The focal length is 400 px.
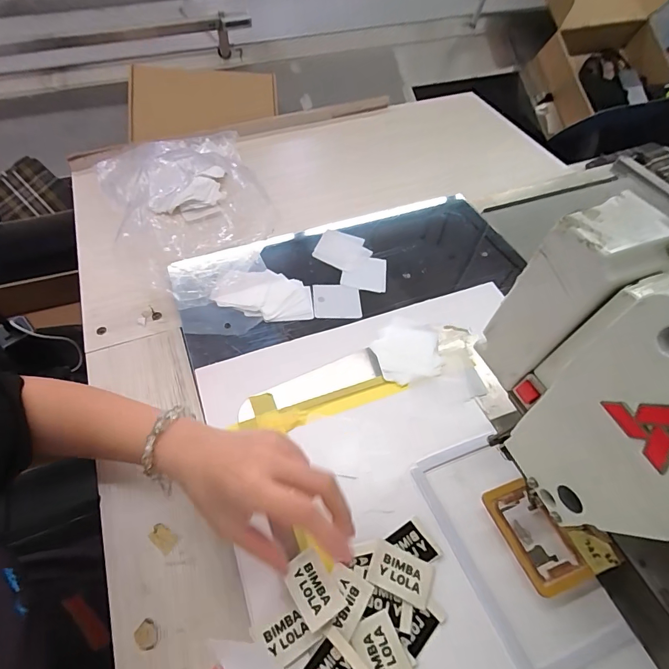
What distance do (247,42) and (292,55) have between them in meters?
0.12

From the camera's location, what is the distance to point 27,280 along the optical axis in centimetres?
66.9

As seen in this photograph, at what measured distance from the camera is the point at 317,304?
501 mm

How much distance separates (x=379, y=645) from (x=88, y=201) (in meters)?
0.66

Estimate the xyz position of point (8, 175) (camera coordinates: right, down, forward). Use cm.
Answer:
(-69.6, -34.0, 76.4)

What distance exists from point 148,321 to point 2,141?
0.70m

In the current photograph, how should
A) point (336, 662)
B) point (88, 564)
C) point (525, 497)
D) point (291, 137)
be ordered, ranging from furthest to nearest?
point (291, 137), point (88, 564), point (525, 497), point (336, 662)

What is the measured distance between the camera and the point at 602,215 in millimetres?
236

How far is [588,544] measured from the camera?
1.172ft

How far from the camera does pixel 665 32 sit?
5.034ft

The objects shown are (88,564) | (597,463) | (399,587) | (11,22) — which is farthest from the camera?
(11,22)

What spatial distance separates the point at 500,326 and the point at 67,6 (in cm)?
144.0

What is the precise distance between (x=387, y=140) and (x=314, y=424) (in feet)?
1.88

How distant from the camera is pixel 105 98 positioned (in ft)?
2.72

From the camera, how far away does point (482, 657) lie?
320mm

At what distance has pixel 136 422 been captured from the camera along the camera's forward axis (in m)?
0.34

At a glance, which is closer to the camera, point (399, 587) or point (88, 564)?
point (399, 587)

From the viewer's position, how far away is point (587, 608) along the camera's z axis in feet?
1.14

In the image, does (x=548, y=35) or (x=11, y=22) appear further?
(x=548, y=35)

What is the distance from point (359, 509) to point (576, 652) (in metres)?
0.18

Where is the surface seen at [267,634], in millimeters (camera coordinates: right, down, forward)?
(-53, 229, 305)

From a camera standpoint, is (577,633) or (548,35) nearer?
(577,633)

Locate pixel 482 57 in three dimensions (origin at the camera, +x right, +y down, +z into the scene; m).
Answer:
(0.452, -0.874, 1.330)
